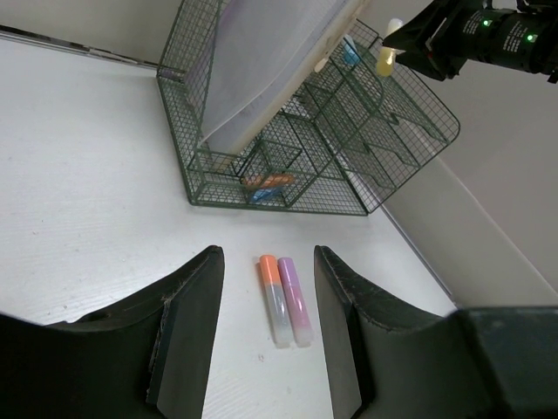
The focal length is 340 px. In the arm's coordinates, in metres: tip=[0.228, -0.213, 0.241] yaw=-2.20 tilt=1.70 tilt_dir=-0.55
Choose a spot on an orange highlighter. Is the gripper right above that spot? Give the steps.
Orange highlighter: pixel (282, 329)
Spot straight below the gripper: (132, 411)
Gap right in the picture ≈ 0.144 m
Gap up in the picture ≈ 0.113 m
Picture right, in the arm's axes = (cos(yaw), sin(yaw)) = (cos(-2.20), sin(-2.20)) = (-0.589, -0.808)
Picture up, in the arm's axes = (-sin(yaw), cos(yaw)) = (0.808, -0.589)
Move = gap right · picture right + gap up · picture up = 0.144 · (-0.589, -0.808) + 0.113 · (0.808, -0.589) = (0.006, -0.183) m
New position = tip + move = (0.228, -0.213) + (0.006, -0.183) = (0.234, -0.396) m
Length of the move = √(0.006² + (-0.183)²) = 0.183 m
Lined up (within 0.02 m)? 0.183 ≥ 0.02, so no
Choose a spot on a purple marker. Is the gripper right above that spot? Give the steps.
Purple marker: pixel (289, 278)
Spot straight below the gripper: (132, 411)
Gap right in the picture ≈ 0.148 m
Gap up in the picture ≈ 0.181 m
Picture right, in the arm's axes = (cos(yaw), sin(yaw)) = (cos(-2.20), sin(-2.20)) = (-0.589, -0.808)
Picture up, in the arm's axes = (-sin(yaw), cos(yaw)) = (0.808, -0.589)
Move = gap right · picture right + gap up · picture up = 0.148 · (-0.589, -0.808) + 0.181 · (0.808, -0.589) = (0.059, -0.226) m
New position = tip + move = (0.228, -0.213) + (0.059, -0.226) = (0.287, -0.439) m
Length of the move = √(0.059² + (-0.226)²) = 0.234 m
Lined up (within 0.02 m)? 0.234 ≥ 0.02, so no
